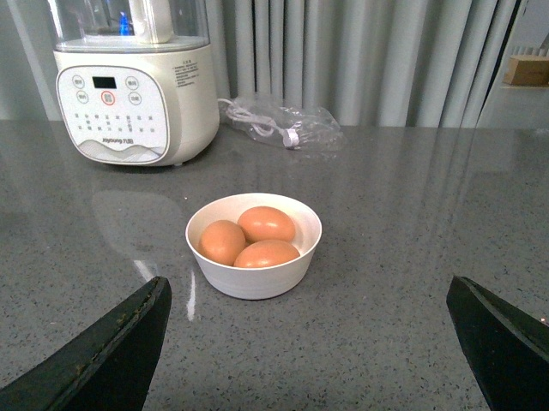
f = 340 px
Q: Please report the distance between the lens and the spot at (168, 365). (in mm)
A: roughly 235mm
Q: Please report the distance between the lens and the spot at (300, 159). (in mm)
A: roughly 554mm
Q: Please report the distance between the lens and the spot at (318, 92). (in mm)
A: roughly 696mm
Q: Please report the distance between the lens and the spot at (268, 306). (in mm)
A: roughly 282mm
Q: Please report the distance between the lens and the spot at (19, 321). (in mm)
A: roughly 267mm
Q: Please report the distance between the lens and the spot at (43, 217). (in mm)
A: roughly 403mm
